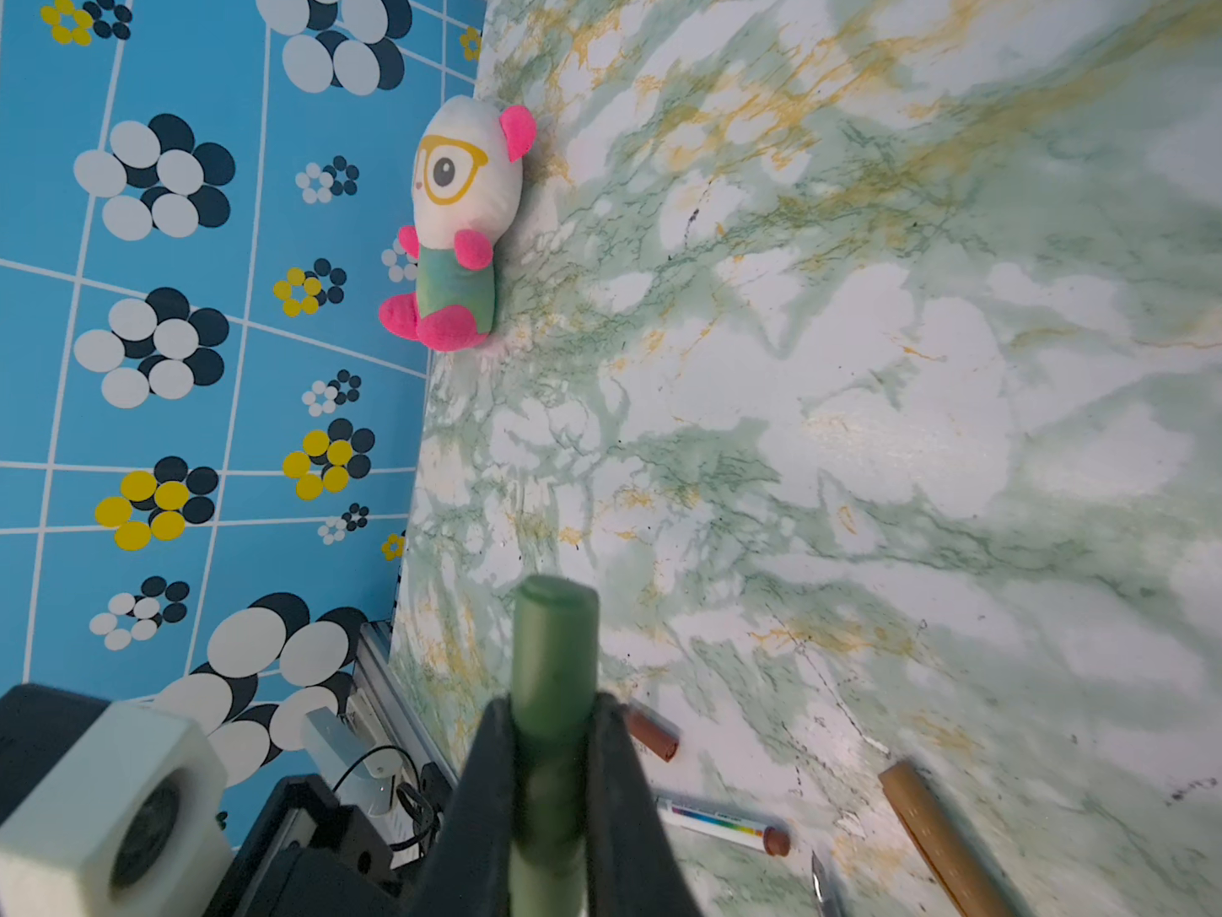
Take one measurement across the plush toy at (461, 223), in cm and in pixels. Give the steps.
Real size ≈ 7.4 cm
Opposite edges: (414, 213), (502, 233)
Size in pixels = √((502 - 414)² + (233 - 213)²) = 90 px
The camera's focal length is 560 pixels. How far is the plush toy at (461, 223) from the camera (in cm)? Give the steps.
Depth = focal length × real size / size in pixels = 560 × 7.4 / 90 = 46.0 cm
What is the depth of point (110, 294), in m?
0.493
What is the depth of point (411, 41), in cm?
59.8
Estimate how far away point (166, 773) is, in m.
0.119
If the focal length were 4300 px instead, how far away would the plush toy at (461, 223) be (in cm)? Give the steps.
Depth = focal length × real size / size in pixels = 4300 × 7.4 / 90 = 353.6 cm
